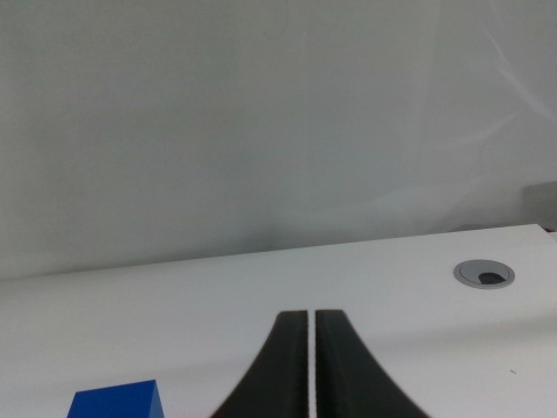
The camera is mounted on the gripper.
distant one of the surface at (525, 271), the surface at (521, 386)	The surface at (525, 271)
the surface at (157, 114) camera range	56 cm
the surface at (29, 304) distance from the surface at (521, 386)	47 cm
